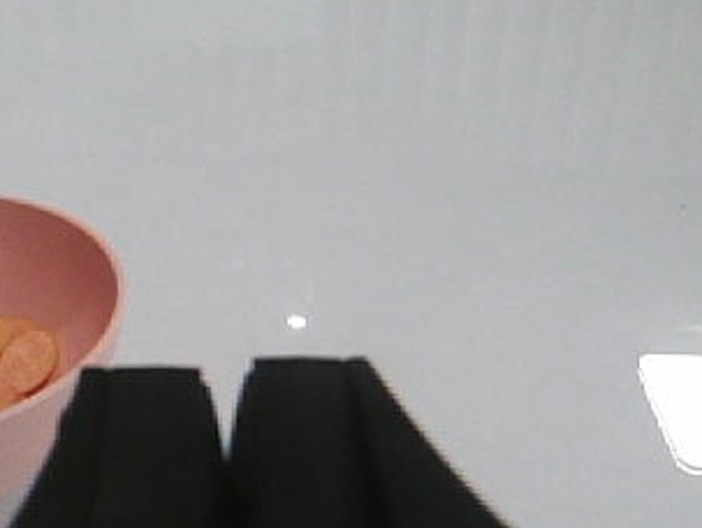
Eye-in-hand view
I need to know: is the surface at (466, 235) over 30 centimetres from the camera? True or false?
True

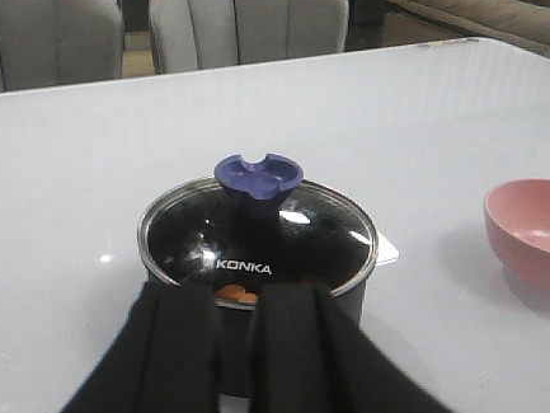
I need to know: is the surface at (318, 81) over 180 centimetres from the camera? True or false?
False

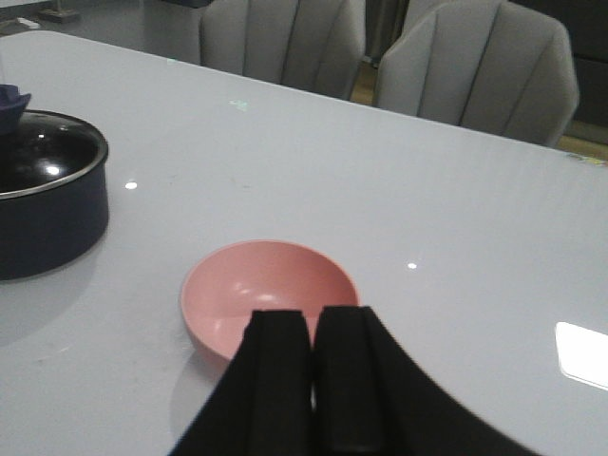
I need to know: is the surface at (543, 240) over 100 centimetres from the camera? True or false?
False

